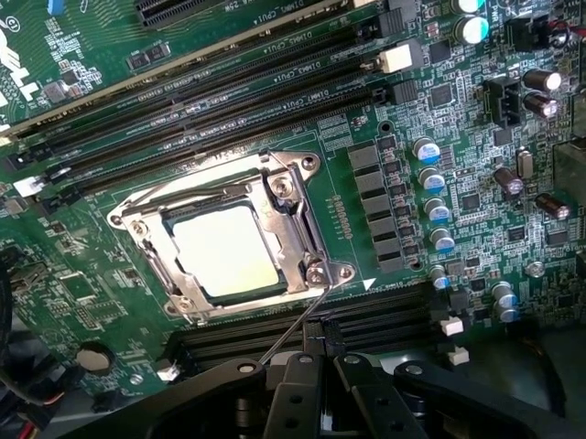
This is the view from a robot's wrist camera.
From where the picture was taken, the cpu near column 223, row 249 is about 16.2 cm away.
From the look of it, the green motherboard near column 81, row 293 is 19.5 cm from the camera.
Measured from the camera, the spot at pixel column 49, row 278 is 19.2 cm away.
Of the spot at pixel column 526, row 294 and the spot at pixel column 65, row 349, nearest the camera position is the spot at pixel column 526, row 294.
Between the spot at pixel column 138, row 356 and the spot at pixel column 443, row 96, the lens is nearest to the spot at pixel column 443, row 96.
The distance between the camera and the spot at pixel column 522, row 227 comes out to 15.2 cm.
